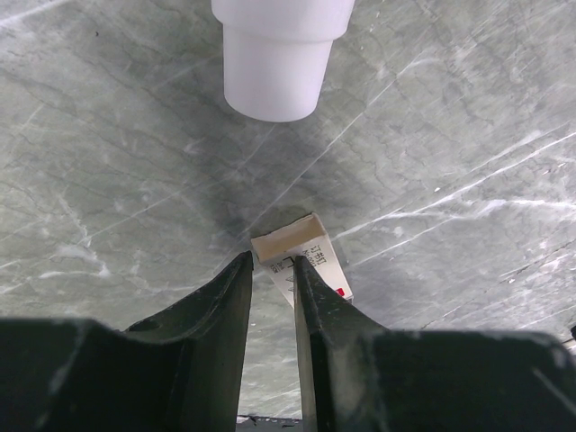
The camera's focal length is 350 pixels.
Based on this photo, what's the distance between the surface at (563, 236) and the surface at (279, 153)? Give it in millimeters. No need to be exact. Just about 234 millimeters.
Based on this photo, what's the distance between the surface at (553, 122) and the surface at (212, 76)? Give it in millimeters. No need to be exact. Just about 153 millimeters.
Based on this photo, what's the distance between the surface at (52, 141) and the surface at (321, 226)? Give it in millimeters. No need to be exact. Just about 100 millimeters.
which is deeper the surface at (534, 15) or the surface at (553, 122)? The surface at (553, 122) is more distant.
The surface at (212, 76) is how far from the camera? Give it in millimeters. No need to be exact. Roughly 101 millimeters from the viewpoint.
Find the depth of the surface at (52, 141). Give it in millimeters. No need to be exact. It's 101 millimeters away.
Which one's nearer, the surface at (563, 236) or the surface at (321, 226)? Closer: the surface at (321, 226)
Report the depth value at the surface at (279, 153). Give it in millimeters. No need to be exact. Maybe 127 millimeters.
